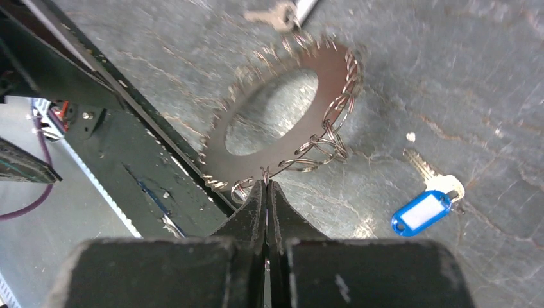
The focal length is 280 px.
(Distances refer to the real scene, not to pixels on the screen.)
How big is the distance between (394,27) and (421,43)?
23 mm

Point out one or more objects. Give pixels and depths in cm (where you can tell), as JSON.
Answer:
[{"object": "blue-tagged silver key", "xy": [424, 208], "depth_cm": 21.4}, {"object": "disc", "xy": [330, 67]}, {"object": "rings", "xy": [324, 141]}]

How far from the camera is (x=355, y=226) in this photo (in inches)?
9.50

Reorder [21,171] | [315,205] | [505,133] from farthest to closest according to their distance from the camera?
1. [315,205]
2. [505,133]
3. [21,171]

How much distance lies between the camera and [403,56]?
21.3 centimetres

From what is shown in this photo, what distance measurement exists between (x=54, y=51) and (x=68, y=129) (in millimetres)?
273

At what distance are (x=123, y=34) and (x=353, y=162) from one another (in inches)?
12.27

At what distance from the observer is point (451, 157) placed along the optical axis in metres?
0.206

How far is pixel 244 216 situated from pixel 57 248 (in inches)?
19.27

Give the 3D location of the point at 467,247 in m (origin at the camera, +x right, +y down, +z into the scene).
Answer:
(0.149, 0.070, 0.208)

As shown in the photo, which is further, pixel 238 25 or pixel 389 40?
pixel 238 25

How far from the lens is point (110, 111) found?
356mm

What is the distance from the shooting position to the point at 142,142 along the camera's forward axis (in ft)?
1.105

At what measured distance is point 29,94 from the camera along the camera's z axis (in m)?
0.197

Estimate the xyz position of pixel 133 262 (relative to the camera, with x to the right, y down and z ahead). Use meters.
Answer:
(-0.016, 0.013, 0.033)

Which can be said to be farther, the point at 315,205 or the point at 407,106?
the point at 315,205

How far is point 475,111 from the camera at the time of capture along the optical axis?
0.647 feet

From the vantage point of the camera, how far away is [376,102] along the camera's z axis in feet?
0.735
